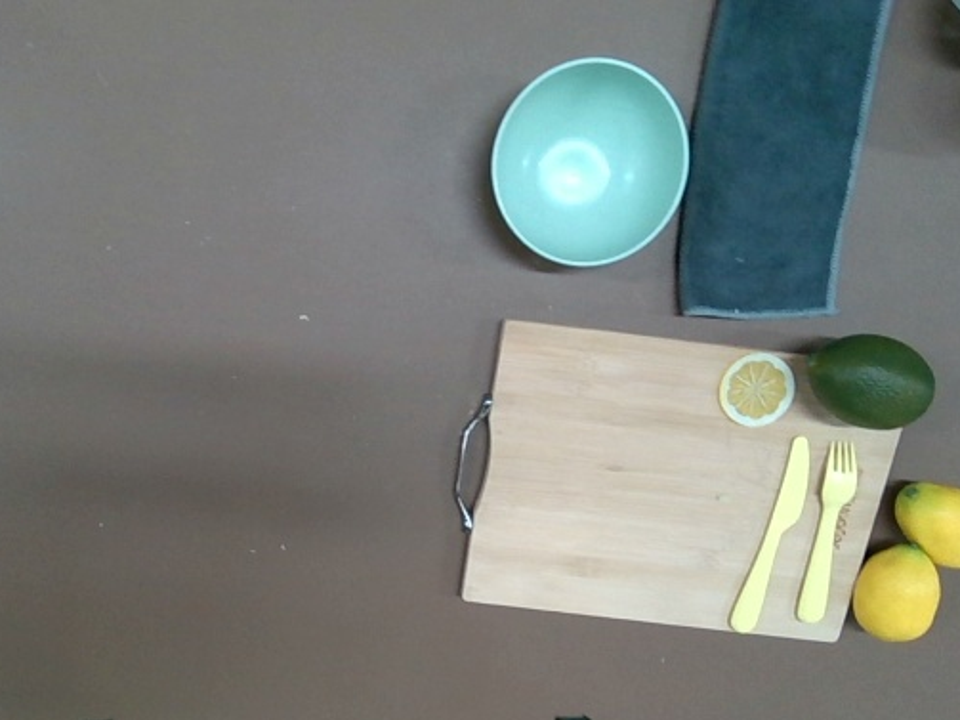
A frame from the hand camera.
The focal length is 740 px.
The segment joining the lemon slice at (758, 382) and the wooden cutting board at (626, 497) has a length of 13 cm.
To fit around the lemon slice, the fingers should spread 6 cm.
